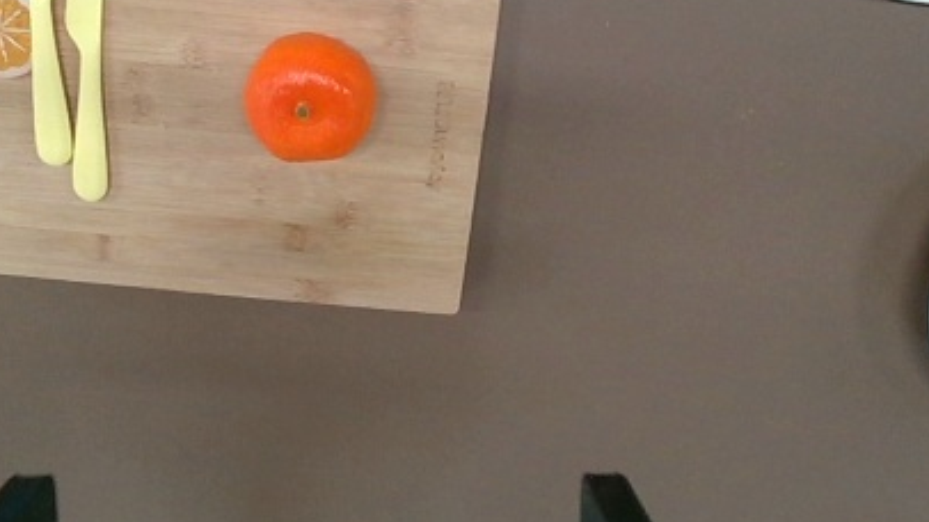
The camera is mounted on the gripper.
(1) Estimate how far from the lens the bamboo board at column 204, row 216 is. (in cm) Use a full sentence.
Solution: The estimated depth of the bamboo board at column 204, row 216 from the camera is 56.7 cm.
(2) How far is the bamboo board at column 204, row 216 displaced sideways from the gripper fingers in cm? Use a full sentence.
Solution: Centering the tool tip on the bamboo board at column 204, row 216 calls for a sideways translation of 10.1 cm left.
(3) Are my finger tips less than 62 cm off from the orange at column 312, row 90?
Solution: Yes.
